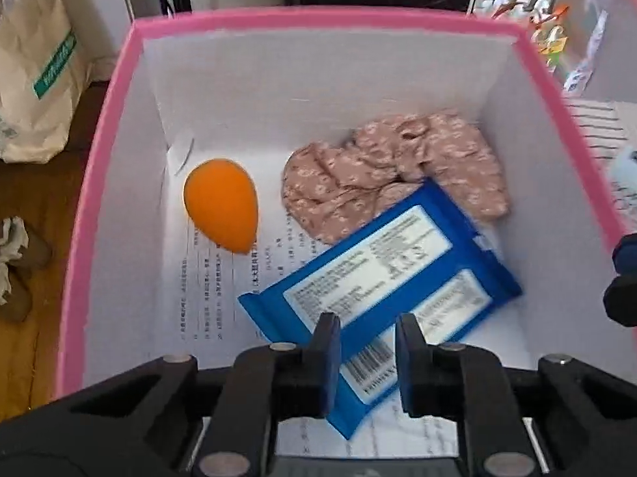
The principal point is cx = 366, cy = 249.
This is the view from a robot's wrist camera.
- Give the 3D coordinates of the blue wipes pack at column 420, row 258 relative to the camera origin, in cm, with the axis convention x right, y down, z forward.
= (3.0, 2.5, 25.4)
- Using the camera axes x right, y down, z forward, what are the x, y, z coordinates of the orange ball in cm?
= (-7.6, -1.2, 24.5)
